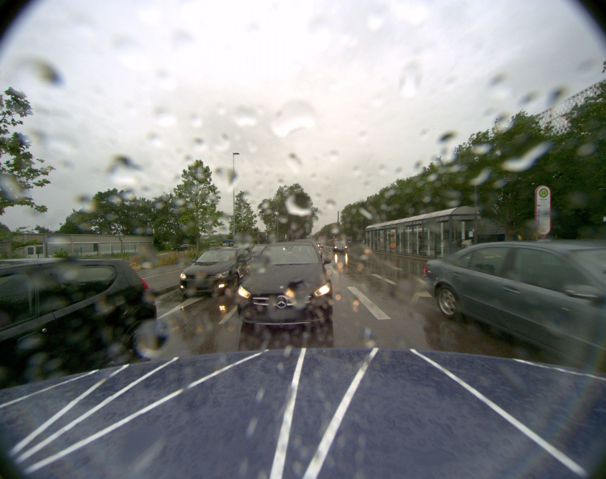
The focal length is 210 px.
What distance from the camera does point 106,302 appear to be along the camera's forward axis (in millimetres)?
2800

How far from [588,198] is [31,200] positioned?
50.2 metres

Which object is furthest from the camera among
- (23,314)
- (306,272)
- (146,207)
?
(146,207)

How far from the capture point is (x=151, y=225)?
196ft

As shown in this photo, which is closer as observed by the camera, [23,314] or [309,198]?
[23,314]

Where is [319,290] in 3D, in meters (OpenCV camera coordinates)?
(0.26, 0.81, 3.59)

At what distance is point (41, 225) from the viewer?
61.4 meters

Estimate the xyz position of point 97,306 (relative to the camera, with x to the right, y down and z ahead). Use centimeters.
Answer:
(-258, 80, 265)

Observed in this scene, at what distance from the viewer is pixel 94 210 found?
176ft

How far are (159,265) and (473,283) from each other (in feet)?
50.6

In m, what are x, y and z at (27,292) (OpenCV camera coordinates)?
(-2.49, 0.46, 1.92)

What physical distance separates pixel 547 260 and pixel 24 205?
14.1m

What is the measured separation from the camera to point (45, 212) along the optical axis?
7.96 metres

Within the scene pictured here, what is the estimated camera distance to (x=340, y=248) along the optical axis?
91.4ft

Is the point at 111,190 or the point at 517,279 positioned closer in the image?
the point at 517,279

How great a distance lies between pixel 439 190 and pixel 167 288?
40.3 m

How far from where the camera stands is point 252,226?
31768 millimetres

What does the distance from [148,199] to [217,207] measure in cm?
5161

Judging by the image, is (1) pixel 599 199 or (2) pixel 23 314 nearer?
(2) pixel 23 314

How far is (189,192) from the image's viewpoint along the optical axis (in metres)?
17.5

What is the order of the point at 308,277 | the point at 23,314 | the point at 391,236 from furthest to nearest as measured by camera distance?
the point at 391,236, the point at 308,277, the point at 23,314

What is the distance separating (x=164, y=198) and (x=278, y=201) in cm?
3102

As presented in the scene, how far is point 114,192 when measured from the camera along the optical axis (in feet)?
187
